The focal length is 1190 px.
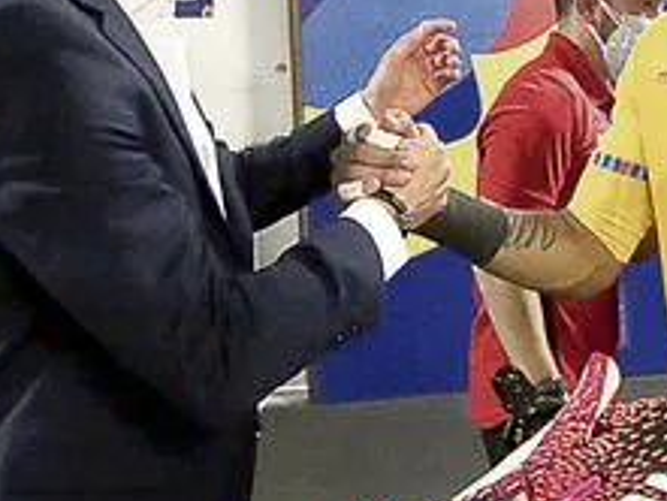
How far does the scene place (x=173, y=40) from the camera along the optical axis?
129 cm

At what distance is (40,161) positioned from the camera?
1.06 m

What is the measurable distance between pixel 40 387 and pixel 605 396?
52 centimetres

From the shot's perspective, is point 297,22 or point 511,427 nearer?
point 511,427

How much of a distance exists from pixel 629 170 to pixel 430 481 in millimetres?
2458

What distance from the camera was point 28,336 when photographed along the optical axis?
1.15m

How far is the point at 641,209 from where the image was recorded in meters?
1.41

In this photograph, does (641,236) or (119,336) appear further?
(641,236)

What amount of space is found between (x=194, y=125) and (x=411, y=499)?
8.20ft

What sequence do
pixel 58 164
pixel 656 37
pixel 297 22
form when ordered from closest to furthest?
pixel 58 164
pixel 656 37
pixel 297 22

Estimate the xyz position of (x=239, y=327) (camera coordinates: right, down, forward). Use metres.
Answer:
(-0.08, 0.07, 1.09)

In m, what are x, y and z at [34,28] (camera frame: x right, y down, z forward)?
(-0.25, -0.19, 1.07)

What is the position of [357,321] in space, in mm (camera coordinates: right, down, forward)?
(26, 69, 1173)

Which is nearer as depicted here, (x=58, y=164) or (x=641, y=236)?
(x=58, y=164)

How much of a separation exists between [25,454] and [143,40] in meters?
0.41

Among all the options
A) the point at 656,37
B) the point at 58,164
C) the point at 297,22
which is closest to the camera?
the point at 58,164

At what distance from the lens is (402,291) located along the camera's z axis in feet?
14.5

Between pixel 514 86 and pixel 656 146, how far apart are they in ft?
2.37

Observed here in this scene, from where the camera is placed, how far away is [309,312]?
3.70 feet

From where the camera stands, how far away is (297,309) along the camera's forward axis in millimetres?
1122

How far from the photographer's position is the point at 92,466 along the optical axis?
3.77ft

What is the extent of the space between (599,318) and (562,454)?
1.00m

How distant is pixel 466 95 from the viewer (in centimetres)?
435
